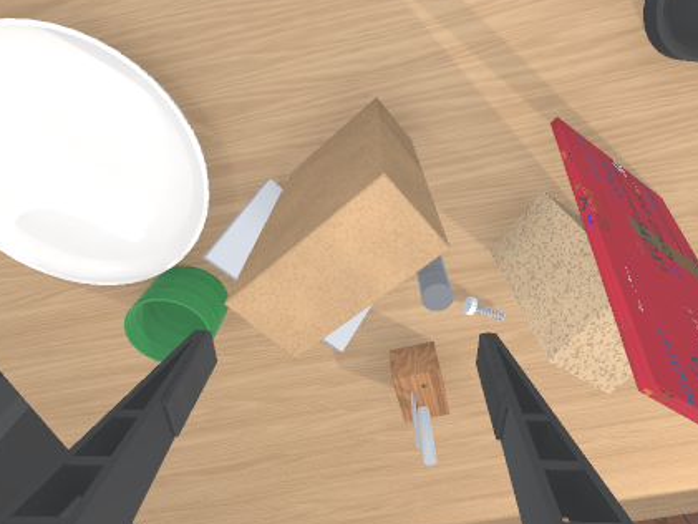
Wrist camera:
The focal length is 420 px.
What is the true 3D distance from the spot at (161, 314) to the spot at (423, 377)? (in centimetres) 28
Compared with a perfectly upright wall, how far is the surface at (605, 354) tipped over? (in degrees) 90
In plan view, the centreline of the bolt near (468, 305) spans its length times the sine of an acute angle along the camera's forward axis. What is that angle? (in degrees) 21
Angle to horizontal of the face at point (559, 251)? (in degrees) 90
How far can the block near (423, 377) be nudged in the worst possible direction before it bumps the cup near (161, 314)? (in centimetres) 18
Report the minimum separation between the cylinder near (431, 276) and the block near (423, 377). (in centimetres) 9
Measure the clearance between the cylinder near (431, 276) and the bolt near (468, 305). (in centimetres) 5
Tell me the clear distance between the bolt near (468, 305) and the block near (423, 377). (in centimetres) 5
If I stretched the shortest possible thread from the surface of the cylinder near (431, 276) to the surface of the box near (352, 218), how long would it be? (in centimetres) 9
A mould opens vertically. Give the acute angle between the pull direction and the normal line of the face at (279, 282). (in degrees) 0
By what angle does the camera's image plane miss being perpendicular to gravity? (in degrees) 31
